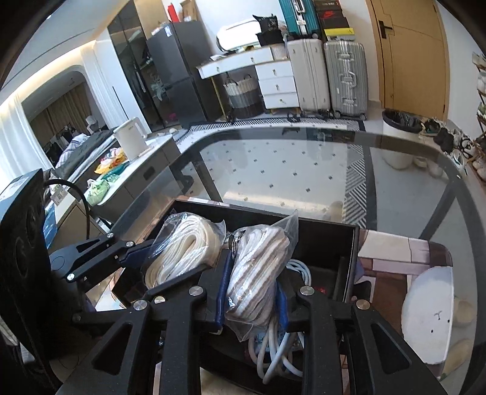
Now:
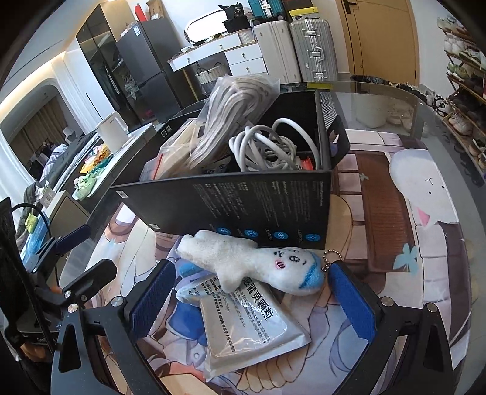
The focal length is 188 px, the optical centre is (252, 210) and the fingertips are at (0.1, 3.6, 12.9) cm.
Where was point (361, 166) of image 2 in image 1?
[376, 295]
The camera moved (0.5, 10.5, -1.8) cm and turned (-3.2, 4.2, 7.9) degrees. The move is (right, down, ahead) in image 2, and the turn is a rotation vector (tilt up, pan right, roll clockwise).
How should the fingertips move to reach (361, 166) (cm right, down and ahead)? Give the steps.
Match in image 1: (376, 295)
Lens distortion: too large to triangulate
Depth by eye ≈ 16.6 cm
Right of the camera ≈ 11.3 cm
Down from the camera ≈ -4.6 cm
From the fingertips = (right, down, depth) − fingertips = (11.3, -4.6, 16.6) − (0.1, 3.6, 12.9) = (11.2, -8.2, 3.7) cm
Is that point where the fingertips would close? no
